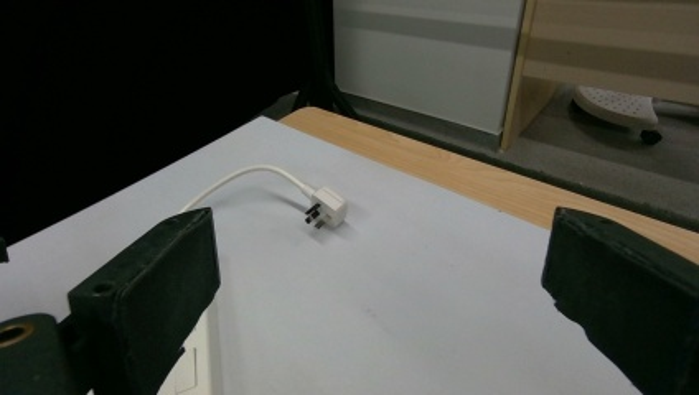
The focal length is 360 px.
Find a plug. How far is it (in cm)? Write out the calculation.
Pixel: (327, 211)
Edge pixels: (322, 225), (332, 191)
Size in pixels = √((332 − 322)² + (225 − 191)²) = 35 px
Actual size ≈ 3.7 cm
Distance from the camera = focal length × actual size / size in pixels = 360 × 3.7 / 35 = 38.1 cm
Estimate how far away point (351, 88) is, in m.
1.79
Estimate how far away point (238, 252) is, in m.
0.36
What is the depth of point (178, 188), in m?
0.46
